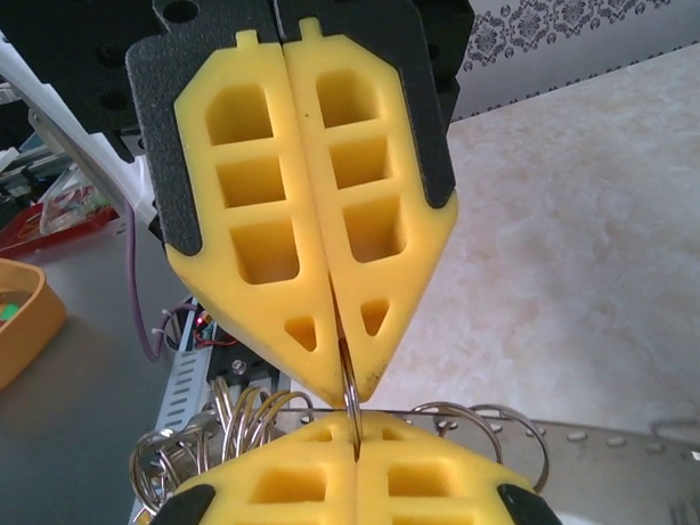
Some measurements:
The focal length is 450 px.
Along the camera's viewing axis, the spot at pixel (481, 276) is 15.9 inches out.
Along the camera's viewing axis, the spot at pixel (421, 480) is 2.8 inches out.
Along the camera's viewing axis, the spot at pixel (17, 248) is 29.1 inches out.
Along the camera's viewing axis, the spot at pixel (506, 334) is 13.9 inches out.
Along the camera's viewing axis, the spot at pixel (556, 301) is 14.1 inches out.
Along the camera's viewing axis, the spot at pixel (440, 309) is 15.4 inches out.
